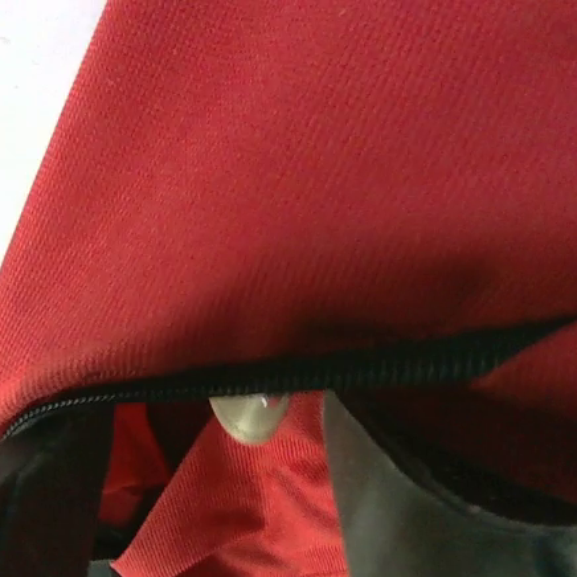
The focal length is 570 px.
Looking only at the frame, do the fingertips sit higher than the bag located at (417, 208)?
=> No.
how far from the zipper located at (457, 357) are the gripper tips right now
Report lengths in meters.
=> Roughly 0.070 meters.
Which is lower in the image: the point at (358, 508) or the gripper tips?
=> The point at (358, 508).
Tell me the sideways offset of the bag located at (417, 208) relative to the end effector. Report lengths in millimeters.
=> Right by 33 millimeters.
